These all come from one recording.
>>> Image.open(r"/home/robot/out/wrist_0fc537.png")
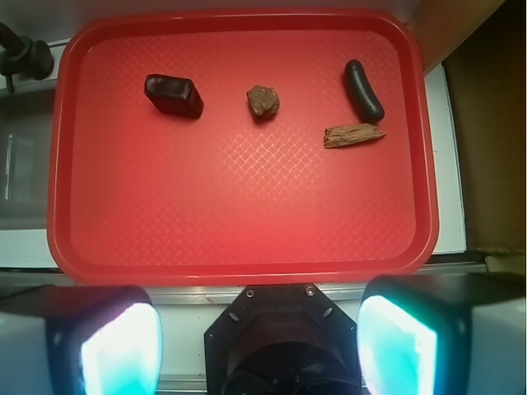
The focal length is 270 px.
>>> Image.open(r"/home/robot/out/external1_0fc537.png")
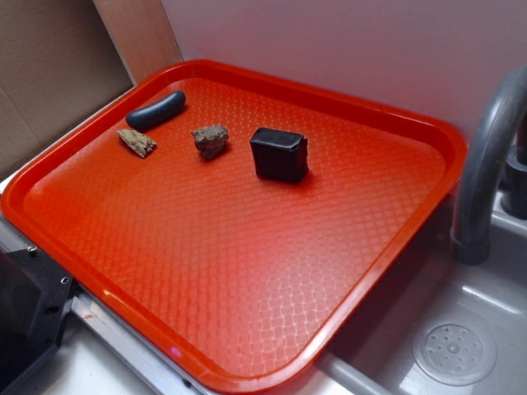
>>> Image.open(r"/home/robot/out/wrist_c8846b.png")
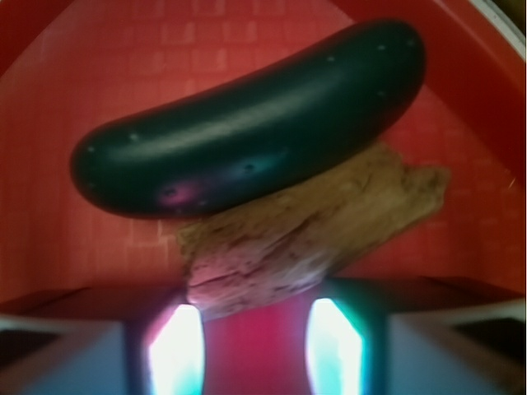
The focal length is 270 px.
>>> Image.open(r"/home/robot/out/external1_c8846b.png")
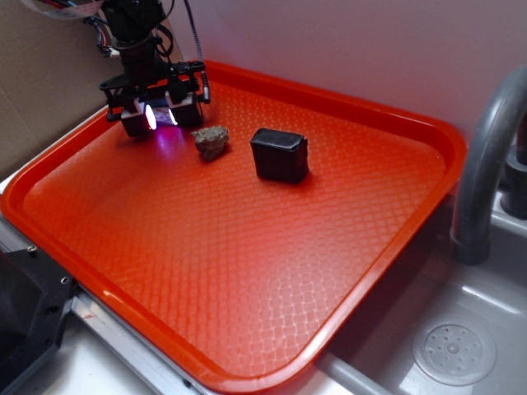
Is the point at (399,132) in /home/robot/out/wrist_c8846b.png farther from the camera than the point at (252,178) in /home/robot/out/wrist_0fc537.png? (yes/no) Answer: no
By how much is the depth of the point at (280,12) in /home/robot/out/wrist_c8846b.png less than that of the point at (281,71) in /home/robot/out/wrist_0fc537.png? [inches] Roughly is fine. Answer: 9 inches
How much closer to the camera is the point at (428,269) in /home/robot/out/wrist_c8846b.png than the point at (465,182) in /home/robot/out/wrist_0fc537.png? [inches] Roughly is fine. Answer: 9 inches
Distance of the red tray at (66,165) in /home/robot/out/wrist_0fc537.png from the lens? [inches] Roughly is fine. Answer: 11 inches
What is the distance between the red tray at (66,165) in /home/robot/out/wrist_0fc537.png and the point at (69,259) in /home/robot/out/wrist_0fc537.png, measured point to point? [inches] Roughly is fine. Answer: 4 inches
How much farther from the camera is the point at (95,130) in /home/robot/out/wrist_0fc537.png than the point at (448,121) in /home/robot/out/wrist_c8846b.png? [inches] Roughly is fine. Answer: 9 inches
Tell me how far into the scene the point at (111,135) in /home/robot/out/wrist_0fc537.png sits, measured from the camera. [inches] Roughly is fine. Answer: 12 inches
